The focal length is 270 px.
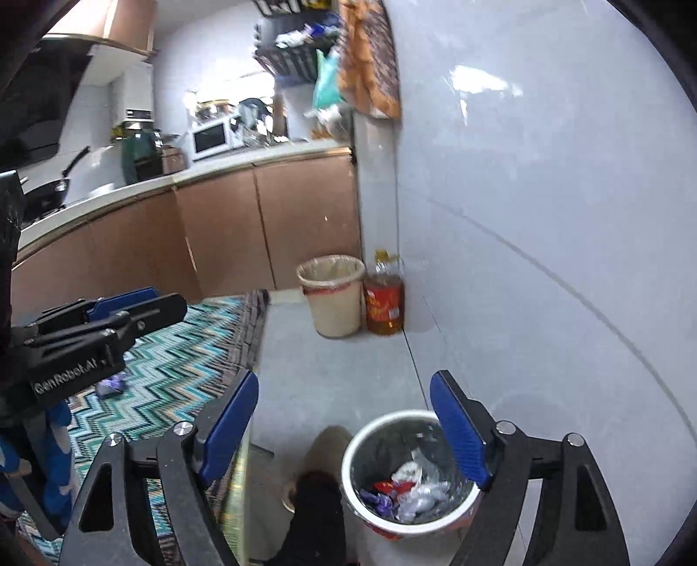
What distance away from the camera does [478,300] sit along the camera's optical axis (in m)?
0.419

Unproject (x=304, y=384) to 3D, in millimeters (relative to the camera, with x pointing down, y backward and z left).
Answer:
(366, -910, 159)

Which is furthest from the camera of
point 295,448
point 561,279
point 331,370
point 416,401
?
point 331,370

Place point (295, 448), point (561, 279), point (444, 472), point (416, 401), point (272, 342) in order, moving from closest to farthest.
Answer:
point (561, 279) < point (444, 472) < point (295, 448) < point (416, 401) < point (272, 342)

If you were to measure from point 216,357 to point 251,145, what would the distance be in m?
1.590

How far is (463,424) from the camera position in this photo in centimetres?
7.5

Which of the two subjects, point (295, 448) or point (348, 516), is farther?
point (295, 448)

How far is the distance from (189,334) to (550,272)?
542mm

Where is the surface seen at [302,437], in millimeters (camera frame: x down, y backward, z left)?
(465, -706, 140)

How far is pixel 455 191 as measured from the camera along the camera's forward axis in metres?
0.464

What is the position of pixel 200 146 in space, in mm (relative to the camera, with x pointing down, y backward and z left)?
(-970, -1492, 1014)

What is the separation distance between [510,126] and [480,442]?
1.131 feet

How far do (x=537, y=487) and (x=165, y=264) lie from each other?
1429mm

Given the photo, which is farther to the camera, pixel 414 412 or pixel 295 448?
pixel 295 448

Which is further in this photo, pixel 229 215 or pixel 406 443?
pixel 229 215

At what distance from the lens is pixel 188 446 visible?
0.060m

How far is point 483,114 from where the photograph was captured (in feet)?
0.977

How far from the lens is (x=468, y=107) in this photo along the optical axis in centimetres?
33.4

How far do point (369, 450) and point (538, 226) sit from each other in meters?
0.482

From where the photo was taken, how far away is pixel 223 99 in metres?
1.432

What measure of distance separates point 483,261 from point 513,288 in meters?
0.089

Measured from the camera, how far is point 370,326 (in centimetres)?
114.0

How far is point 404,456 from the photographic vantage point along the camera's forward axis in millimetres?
496
